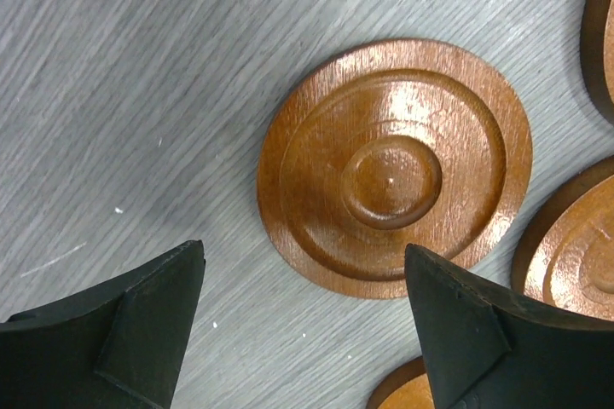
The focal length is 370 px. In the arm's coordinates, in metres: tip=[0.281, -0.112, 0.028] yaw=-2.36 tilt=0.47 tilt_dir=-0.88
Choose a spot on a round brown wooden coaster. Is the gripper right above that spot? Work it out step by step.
Round brown wooden coaster: pixel (592, 260)
Going straight down, the gripper lands at: (302, 243)
Gap right in the picture: about 0.137 m
Gap up in the picture: about -0.015 m
Picture right, in the arm's axes = (cos(yaw), sin(yaw)) = (cos(-2.36), sin(-2.36)) = (-0.710, -0.704)
Picture up, in the arm's axes = (-sin(yaw), cos(yaw)) = (0.704, -0.710)
Move = gap right * picture right + gap up * picture up = 0.137 * (-0.710, -0.704) + (-0.015) * (0.704, -0.710) = (-0.108, -0.086) m
Target = tip + move = (0.281, -0.112) + (-0.108, -0.086) = (0.173, -0.198) m
Distance to move = sqrt((-0.108)^2 + (-0.086)^2) = 0.138 m
Lined up (within 0.02 m)? 0.138 >= 0.02, so no
